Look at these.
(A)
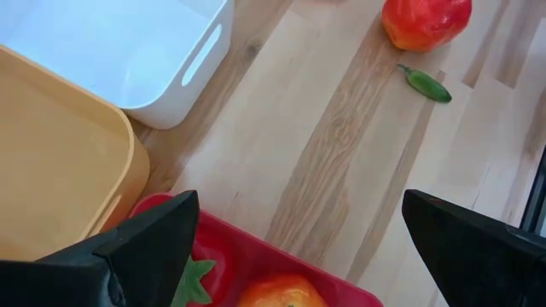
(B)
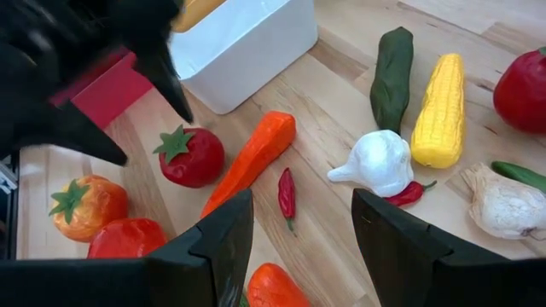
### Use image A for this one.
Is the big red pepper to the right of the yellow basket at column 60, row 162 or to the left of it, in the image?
right

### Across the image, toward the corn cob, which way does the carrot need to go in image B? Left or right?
right

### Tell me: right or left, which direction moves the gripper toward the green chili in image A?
right

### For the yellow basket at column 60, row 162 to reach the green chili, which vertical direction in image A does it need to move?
up

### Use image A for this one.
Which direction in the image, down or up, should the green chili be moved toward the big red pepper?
up

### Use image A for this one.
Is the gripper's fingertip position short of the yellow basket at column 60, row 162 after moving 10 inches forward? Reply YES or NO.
NO

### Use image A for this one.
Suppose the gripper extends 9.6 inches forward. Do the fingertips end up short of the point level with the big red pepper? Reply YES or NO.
NO

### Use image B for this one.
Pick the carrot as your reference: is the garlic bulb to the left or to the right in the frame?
right

